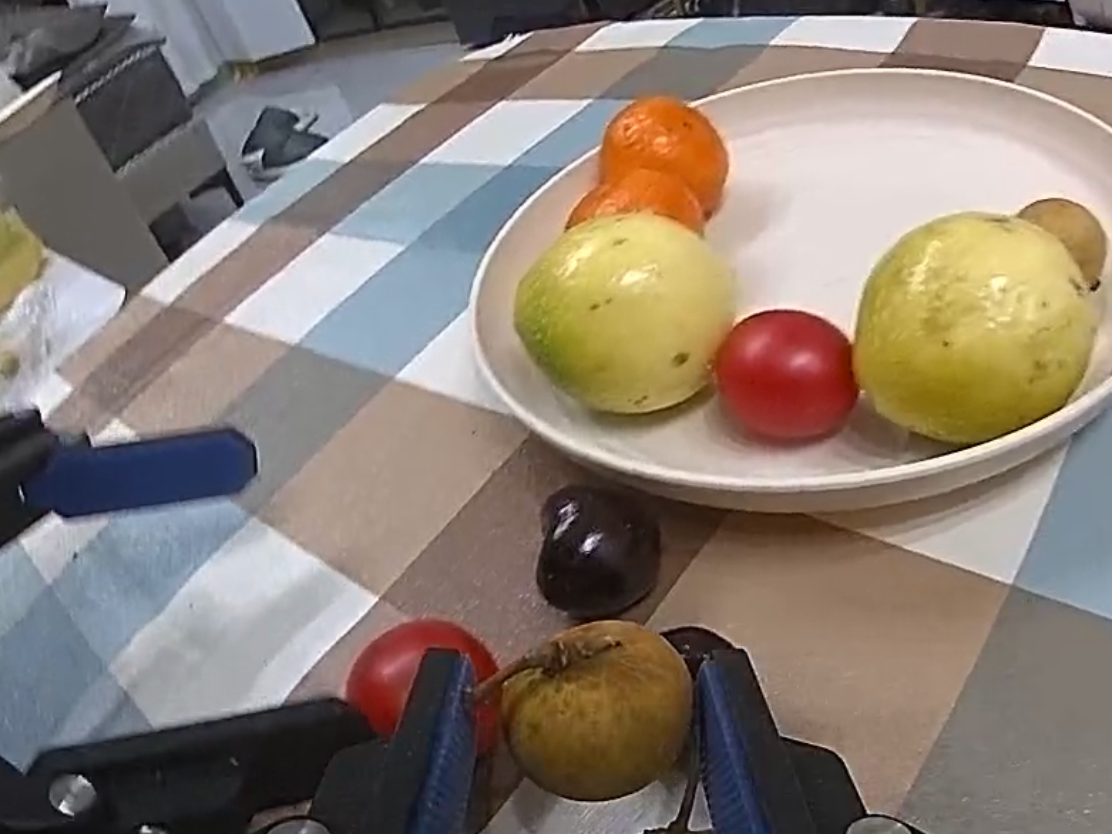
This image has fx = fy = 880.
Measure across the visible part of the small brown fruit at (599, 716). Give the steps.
Physical size ≈ 2.5 cm
Edges: (558, 633), (637, 791)
Apparent size = √((637 − 558)² + (791 − 633)²) = 177 px
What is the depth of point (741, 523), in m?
0.211
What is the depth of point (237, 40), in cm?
321.3
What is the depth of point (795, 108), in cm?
31.6
